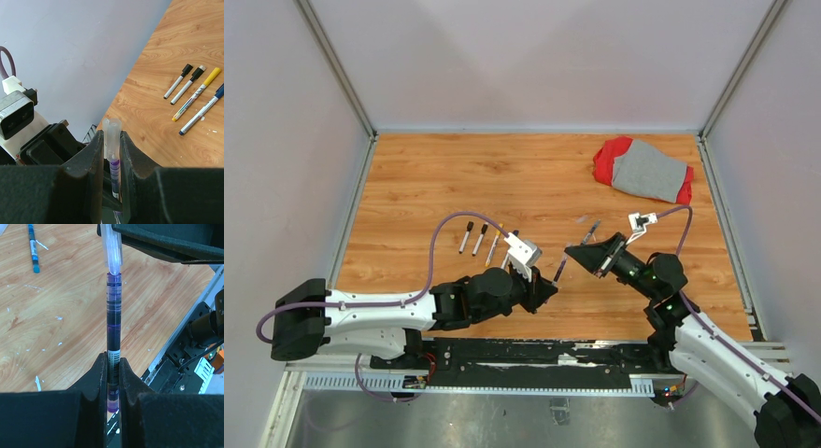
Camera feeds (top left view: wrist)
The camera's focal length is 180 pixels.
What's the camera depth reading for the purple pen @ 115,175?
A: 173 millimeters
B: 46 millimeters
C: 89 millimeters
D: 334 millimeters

A

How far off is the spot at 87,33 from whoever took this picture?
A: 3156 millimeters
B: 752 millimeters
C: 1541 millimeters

B

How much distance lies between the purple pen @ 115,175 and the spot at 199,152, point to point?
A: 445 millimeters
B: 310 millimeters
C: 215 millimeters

C

